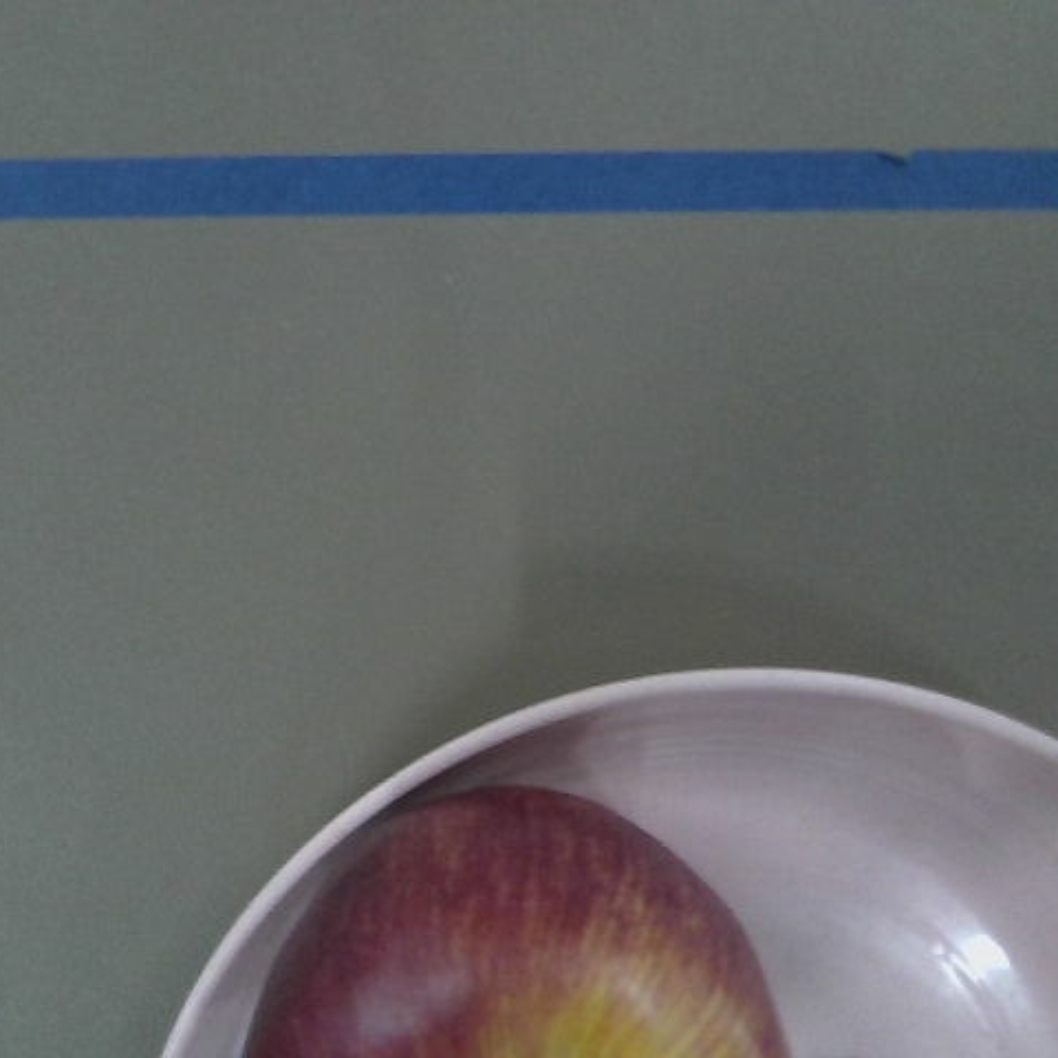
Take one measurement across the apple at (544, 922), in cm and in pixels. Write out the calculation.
True span ≈ 6.3 cm
Edge pixels: (298, 922), (737, 922)
Apparent span = 737 - 298 = 439 px
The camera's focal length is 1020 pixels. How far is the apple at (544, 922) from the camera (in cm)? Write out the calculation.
Depth = focal length · true span / apparent span = 1020 · 6.3 / 439 = 14.6 cm
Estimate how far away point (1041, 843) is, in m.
0.167
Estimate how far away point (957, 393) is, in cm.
17.8
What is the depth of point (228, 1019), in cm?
16.6
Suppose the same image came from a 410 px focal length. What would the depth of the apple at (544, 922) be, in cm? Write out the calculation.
Depth = focal length · true span / apparent span = 410 · 6.3 / 439 = 5.9 cm
